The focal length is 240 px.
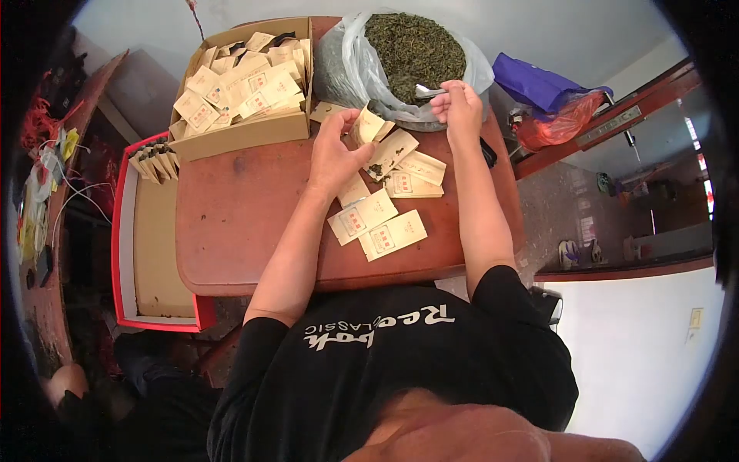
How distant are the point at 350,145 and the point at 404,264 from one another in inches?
9.06

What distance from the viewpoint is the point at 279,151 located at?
396mm

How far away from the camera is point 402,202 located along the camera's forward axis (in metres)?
0.421

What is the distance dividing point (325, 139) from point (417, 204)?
0.206 m

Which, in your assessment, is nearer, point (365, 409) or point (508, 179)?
point (365, 409)

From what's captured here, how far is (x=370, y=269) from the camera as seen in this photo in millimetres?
402

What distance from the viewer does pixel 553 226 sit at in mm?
1494

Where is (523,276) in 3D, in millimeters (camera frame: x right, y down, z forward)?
(1056, 321, 1351)

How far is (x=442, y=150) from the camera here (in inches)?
17.77

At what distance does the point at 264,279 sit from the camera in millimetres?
316

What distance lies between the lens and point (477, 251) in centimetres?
35.9

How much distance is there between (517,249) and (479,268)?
0.707 feet

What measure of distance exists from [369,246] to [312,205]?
129mm

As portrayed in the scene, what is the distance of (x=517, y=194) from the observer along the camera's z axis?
1.622ft

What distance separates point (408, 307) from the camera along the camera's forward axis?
0.282 metres

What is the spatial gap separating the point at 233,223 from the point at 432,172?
373 mm

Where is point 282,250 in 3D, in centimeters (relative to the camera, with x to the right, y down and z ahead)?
(-12.5, 2.9, 32.3)

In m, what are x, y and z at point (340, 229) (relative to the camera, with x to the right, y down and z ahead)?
(-0.049, 0.001, 0.398)

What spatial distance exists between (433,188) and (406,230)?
96 mm
